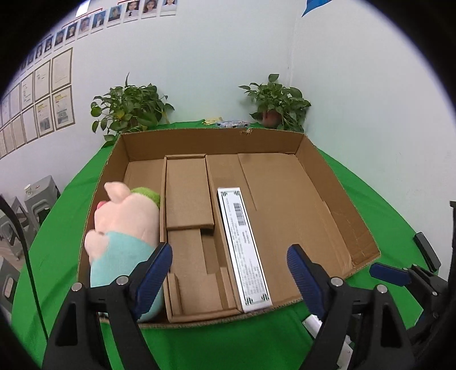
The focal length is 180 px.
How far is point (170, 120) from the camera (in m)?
1.099
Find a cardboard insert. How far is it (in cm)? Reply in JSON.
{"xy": [187, 193], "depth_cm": 27.3}
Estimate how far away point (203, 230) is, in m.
0.279
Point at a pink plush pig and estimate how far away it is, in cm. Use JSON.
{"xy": [122, 227], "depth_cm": 17.5}
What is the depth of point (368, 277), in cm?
24.5
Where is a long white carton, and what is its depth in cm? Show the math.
Position in the image: (242, 244)
Edge pixels: (229, 251), (256, 244)
Size in the image = sqrt((256 - 229)**2 + (251 - 244)**2) = 28 px
Real size ~ 3.6 cm
Depth = focal length * real size / size in the image = 180 * 3.6 / 28 = 23.1 cm
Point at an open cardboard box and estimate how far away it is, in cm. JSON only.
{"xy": [336, 199], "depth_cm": 32.1}
